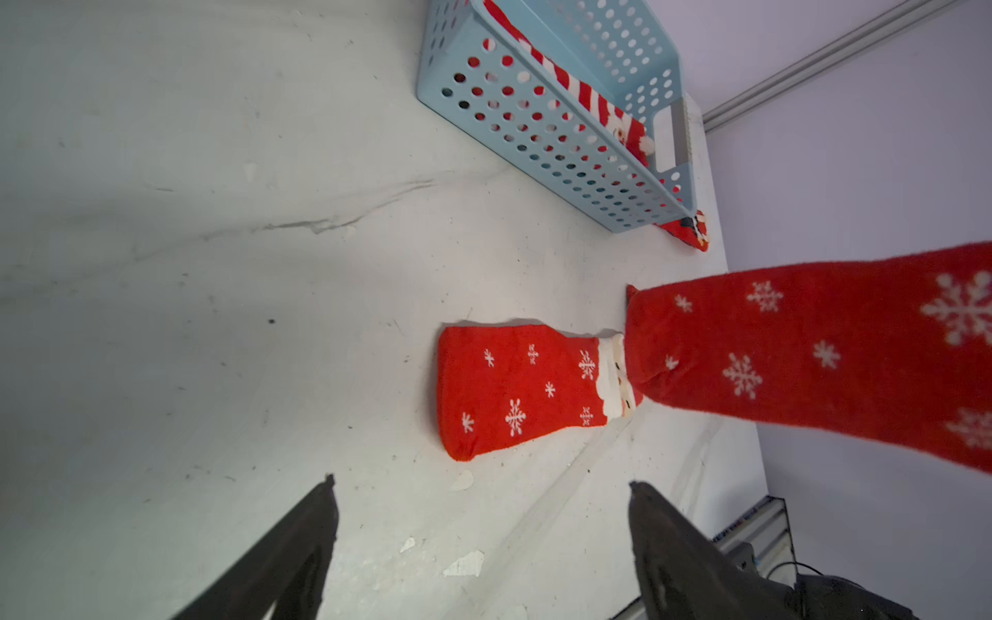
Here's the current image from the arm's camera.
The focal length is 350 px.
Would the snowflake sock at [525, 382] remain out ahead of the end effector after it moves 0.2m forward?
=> No.
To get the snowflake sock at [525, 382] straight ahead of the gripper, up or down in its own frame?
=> Down.
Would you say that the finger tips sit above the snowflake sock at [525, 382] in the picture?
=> No.
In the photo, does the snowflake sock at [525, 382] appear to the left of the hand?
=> No.
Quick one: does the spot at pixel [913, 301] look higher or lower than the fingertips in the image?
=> Higher.
